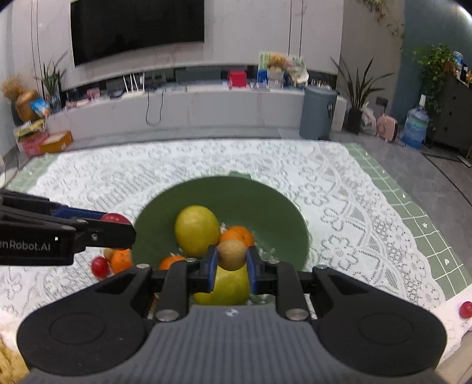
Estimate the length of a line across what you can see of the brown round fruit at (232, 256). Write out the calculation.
Real size ~ 2.1 cm
Endpoints: (231, 239), (233, 270)
Size in the image = sqrt((233 - 231)**2 + (270 - 239)**2) = 31 px
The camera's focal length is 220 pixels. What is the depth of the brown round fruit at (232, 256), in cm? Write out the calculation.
Distance = focal length * real size / size in the image = 220 * 2.1 / 31 = 14.9 cm
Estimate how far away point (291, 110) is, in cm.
161.5
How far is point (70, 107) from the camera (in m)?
1.534
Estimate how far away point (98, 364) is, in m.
0.032
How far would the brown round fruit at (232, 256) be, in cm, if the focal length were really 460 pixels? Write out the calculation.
Distance = focal length * real size / size in the image = 460 * 2.1 / 31 = 31.2 cm
